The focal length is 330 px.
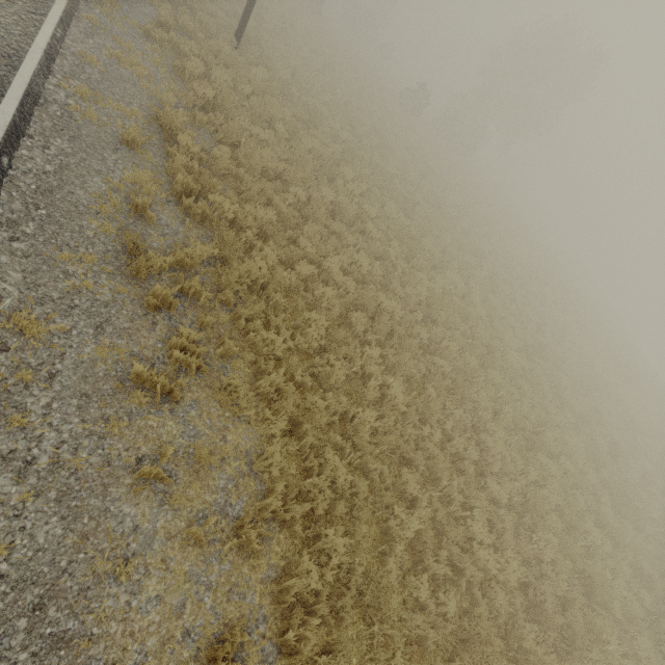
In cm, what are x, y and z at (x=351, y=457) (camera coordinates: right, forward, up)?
(34, 588, -221)

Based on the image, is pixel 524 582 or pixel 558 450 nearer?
pixel 524 582

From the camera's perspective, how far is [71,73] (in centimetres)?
696

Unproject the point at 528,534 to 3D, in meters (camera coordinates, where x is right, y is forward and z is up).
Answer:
(4.47, 7.59, -4.61)

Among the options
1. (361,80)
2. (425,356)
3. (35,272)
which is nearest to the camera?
(35,272)

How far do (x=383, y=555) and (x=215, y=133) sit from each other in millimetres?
10735

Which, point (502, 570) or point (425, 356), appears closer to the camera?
point (502, 570)

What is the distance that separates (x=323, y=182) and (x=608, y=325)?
108 ft

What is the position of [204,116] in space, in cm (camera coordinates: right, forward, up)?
(-336, 871, 565)

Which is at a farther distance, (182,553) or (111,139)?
(111,139)

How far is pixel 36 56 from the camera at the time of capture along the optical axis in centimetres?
643

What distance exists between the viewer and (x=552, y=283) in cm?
2581

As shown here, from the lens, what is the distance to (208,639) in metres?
3.44

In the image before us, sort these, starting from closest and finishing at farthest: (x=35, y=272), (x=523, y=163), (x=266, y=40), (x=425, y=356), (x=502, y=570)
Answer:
(x=35, y=272), (x=502, y=570), (x=425, y=356), (x=266, y=40), (x=523, y=163)

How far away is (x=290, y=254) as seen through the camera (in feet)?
25.3

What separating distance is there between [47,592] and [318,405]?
380cm

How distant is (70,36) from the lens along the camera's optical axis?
7.60 m

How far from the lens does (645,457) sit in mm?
16188

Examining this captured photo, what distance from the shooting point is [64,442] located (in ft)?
11.9

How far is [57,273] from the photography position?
15.0 ft

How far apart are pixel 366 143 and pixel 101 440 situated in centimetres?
1787

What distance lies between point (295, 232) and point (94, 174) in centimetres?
422
